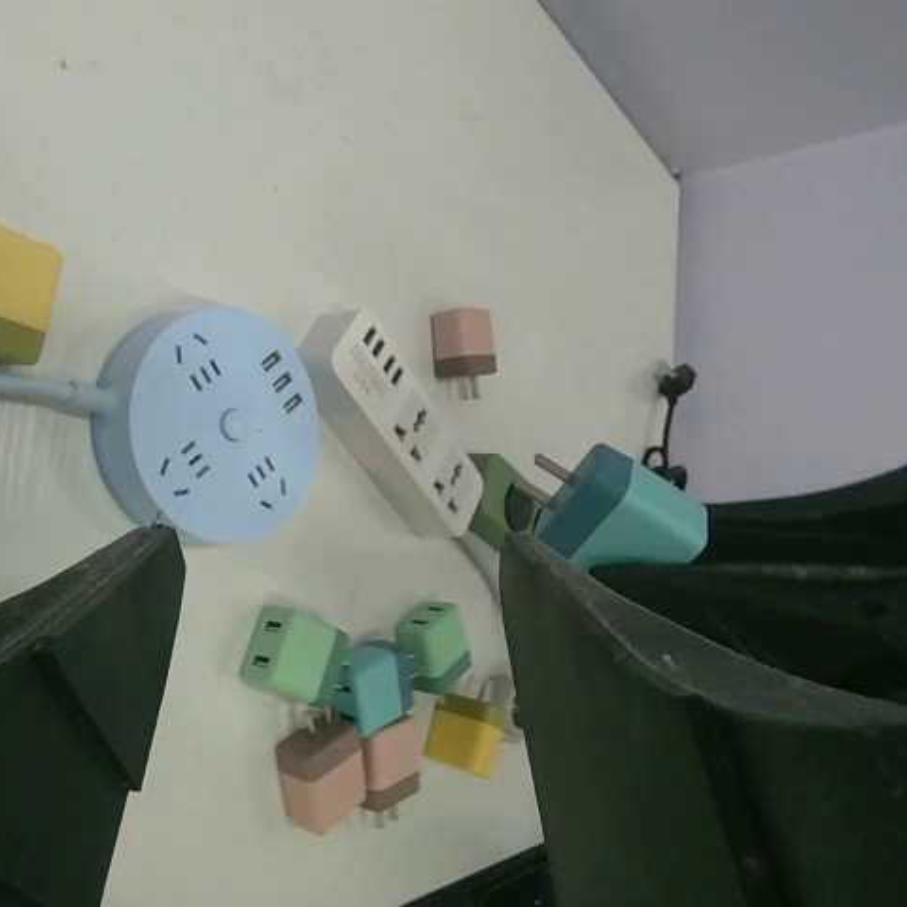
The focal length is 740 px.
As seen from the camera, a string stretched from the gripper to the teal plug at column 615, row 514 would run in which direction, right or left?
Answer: right
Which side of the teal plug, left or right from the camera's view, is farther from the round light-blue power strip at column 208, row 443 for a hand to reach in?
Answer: right
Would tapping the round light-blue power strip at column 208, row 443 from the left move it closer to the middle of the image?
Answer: yes
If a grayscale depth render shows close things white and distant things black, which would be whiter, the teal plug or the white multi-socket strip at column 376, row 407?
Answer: the teal plug
